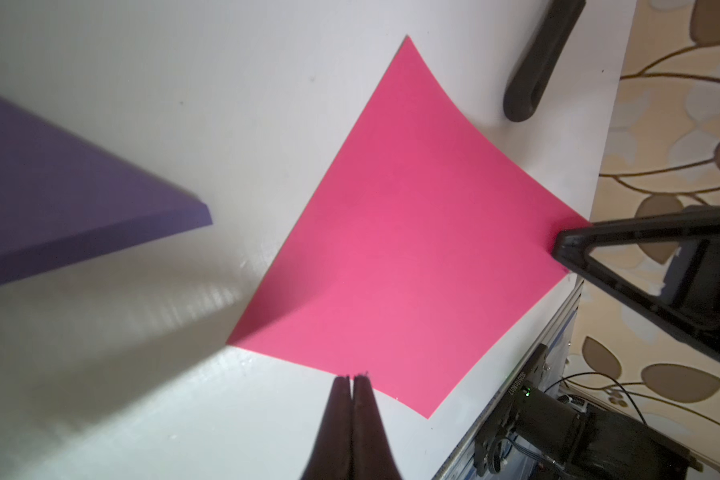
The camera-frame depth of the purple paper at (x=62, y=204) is 6.7 centimetres.
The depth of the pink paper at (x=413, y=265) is 15.2 centimetres.
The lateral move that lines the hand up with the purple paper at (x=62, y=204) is 7.3 centimetres to the left.
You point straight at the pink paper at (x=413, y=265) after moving 3.5 centimetres to the right and 0.7 centimetres up.
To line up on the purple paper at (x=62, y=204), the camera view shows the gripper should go up.
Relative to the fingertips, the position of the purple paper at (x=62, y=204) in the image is higher.
